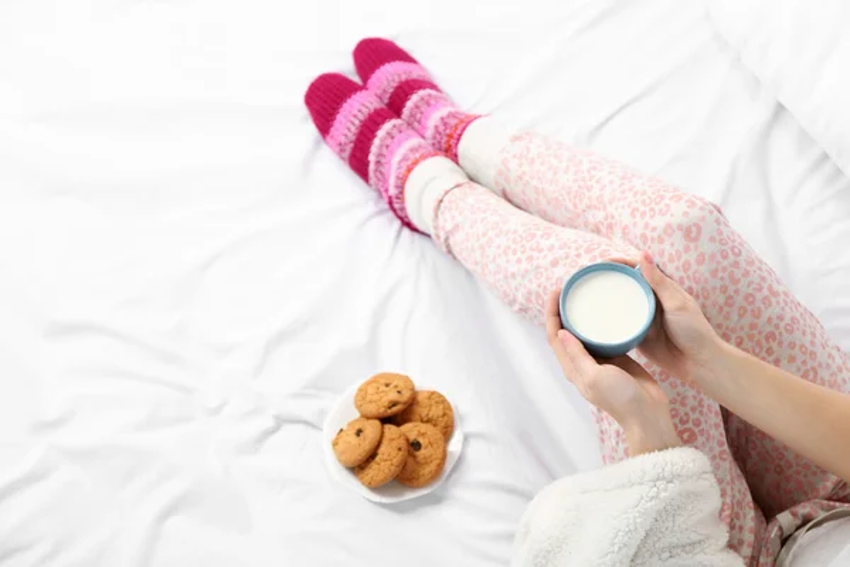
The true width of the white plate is 0.15 m.
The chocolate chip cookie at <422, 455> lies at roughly 1.28 m from the camera.
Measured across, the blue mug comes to 0.09 m.
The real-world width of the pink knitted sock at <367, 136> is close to 0.09 m.
